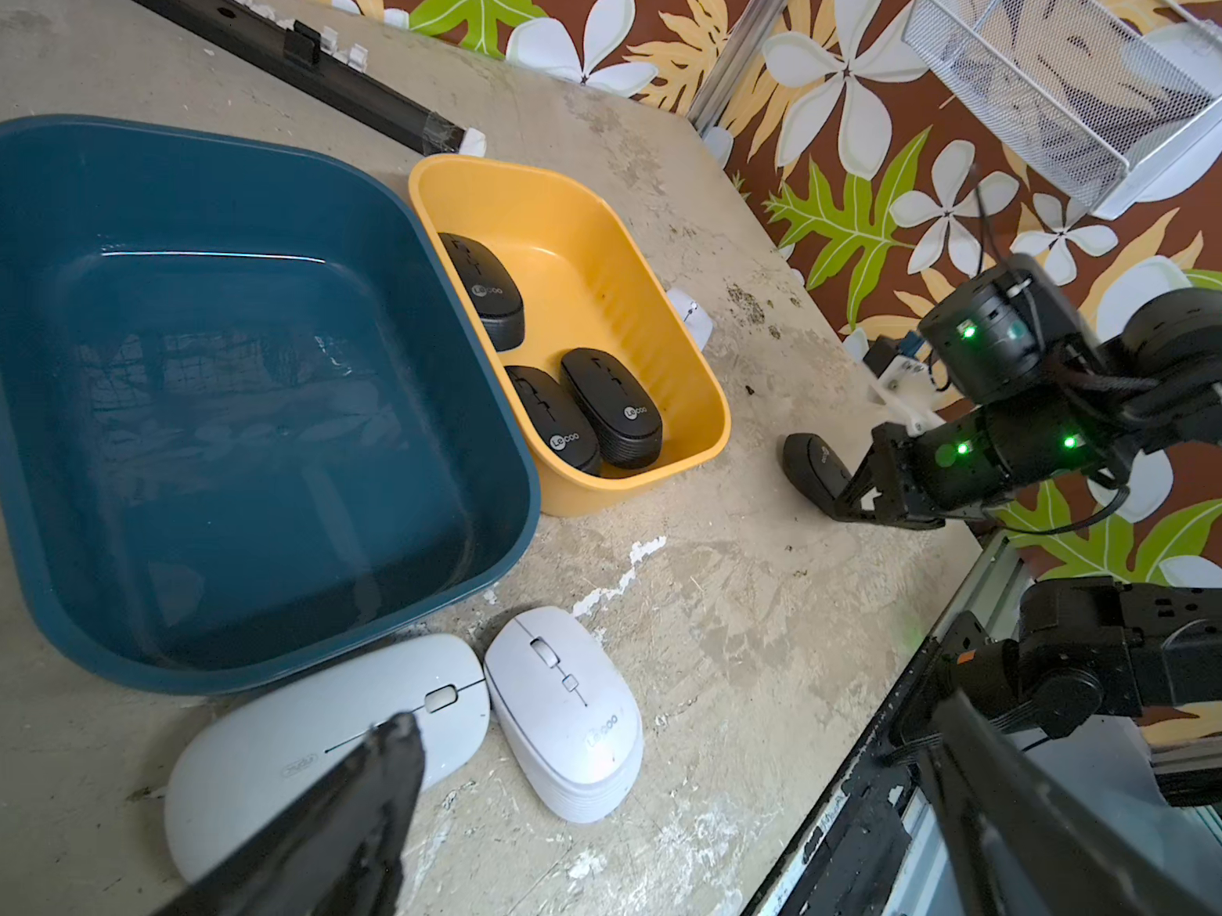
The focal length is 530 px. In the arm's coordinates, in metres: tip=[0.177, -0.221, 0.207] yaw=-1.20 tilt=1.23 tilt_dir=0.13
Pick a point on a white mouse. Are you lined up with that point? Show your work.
White mouse: at (268, 749)
Spot straight below the gripper: (430, 836)
Error right in the picture ≈ -0.068 m
Error up in the picture ≈ 0.019 m
Picture right, in the arm's axes = (cos(yaw), sin(yaw)) = (cos(-1.20), sin(-1.20)) = (0.362, -0.932)
Picture up, in the arm's axes = (-sin(yaw), cos(yaw)) = (0.932, 0.362)
Move = error right × picture right + error up × picture up = -0.068 × (0.362, -0.932) + 0.019 × (0.932, 0.362) = (-0.007, 0.070) m
New position = tip + move = (0.177, -0.221) + (-0.007, 0.070) = (0.170, -0.151) m
Length of the move = √((-0.007)² + 0.070²) = 0.070 m
Lined up (within 0.02 m)? 0.070 ≥ 0.02, so no
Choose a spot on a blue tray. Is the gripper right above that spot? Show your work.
Blue tray: at (268, 478)
Spot straight below the gripper: (430, 836)
Error right in the picture ≈ -0.113 m
Error up in the picture ≈ 0.126 m
Picture right, in the arm's axes = (cos(yaw), sin(yaw)) = (cos(-1.20), sin(-1.20)) = (0.362, -0.932)
Picture up, in the arm's axes = (-sin(yaw), cos(yaw)) = (0.932, 0.362)
Move = error right × picture right + error up × picture up = -0.113 × (0.362, -0.932) + 0.126 × (0.932, 0.362) = (0.077, 0.151) m
New position = tip + move = (0.177, -0.221) + (0.077, 0.151) = (0.254, -0.070) m
Length of the move = √(0.077² + 0.151²) = 0.169 m
Lined up (within 0.02 m)? 0.169 ≥ 0.02, so no
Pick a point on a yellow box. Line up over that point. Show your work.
Yellow box: at (561, 243)
Spot straight below the gripper: (430, 836)
Error right in the picture ≈ -0.013 m (as if seen from straight overhead; perspective puts the point's pixel right of the landing spot)
Error up in the picture ≈ 0.385 m
Picture right, in the arm's axes = (cos(yaw), sin(yaw)) = (cos(-1.20), sin(-1.20)) = (0.362, -0.932)
Picture up, in the arm's axes = (-sin(yaw), cos(yaw)) = (0.932, 0.362)
Move = error right × picture right + error up × picture up = -0.013 × (0.362, -0.932) + 0.385 × (0.932, 0.362) = (0.354, 0.151) m
New position = tip + move = (0.177, -0.221) + (0.354, 0.151) = (0.531, -0.070) m
Length of the move = √(0.354² + 0.151²) = 0.385 m
Lined up before moving (within 0.02 m)? 0.385 ≥ 0.02, so no
